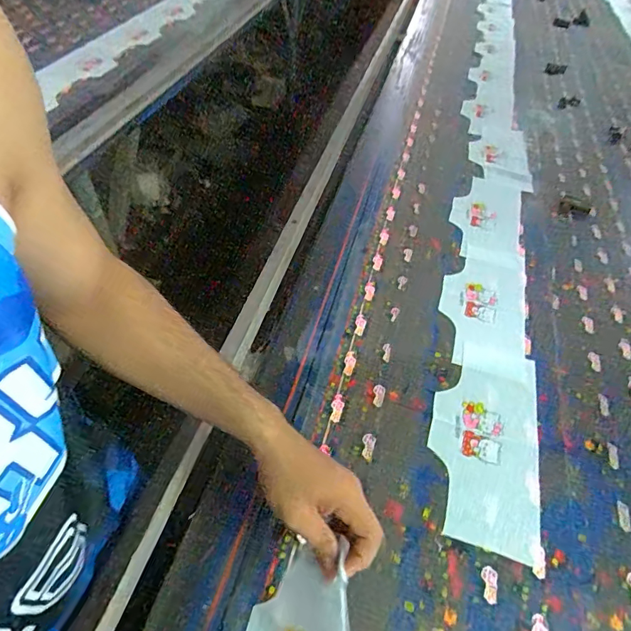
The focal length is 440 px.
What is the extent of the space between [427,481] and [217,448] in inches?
9.97

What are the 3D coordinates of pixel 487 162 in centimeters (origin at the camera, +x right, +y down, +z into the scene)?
(42.3, -37.6, 109.1)

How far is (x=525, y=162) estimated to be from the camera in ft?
3.554

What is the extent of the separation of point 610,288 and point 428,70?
109.1cm

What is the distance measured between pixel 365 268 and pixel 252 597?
1.726 ft

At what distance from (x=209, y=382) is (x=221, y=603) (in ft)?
0.754

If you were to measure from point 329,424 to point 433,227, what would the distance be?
491 mm

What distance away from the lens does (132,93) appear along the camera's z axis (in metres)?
1.282

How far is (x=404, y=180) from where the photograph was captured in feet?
3.261

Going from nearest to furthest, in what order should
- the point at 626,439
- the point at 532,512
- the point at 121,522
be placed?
the point at 121,522
the point at 532,512
the point at 626,439

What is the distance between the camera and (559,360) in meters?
0.677

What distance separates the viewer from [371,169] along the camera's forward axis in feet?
3.500

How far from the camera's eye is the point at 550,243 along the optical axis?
0.891 metres

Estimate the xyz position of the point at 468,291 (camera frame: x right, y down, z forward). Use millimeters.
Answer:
(263, -41, 763)

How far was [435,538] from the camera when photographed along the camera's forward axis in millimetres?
496

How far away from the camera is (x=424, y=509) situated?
51.6 centimetres

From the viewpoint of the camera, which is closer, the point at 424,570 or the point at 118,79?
the point at 424,570

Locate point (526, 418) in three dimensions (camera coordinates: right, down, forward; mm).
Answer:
(285, 139, 598)

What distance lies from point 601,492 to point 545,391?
141 millimetres

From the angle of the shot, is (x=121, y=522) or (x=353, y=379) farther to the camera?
(x=353, y=379)

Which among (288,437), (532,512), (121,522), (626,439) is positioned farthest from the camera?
(626,439)

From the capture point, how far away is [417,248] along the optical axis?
33.05 inches

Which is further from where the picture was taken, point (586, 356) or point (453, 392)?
point (586, 356)
